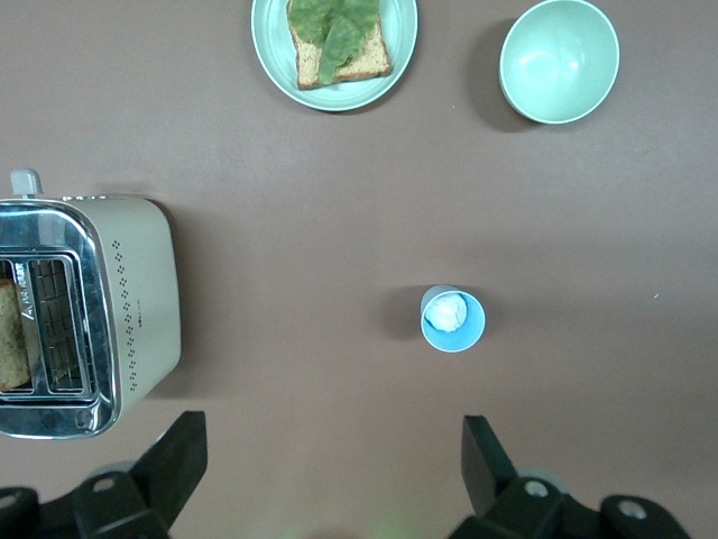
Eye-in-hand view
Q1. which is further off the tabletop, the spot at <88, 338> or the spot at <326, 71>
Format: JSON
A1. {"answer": "spot at <88, 338>"}

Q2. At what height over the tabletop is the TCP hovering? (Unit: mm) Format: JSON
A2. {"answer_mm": 438}

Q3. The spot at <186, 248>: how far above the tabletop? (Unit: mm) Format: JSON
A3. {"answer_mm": 0}

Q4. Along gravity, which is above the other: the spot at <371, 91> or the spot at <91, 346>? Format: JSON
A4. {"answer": "spot at <91, 346>"}

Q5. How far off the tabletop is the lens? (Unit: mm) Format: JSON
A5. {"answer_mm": 587}

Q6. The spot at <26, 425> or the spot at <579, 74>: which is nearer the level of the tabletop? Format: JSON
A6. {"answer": "spot at <579, 74>"}

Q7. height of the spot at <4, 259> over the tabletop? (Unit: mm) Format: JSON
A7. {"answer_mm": 176}

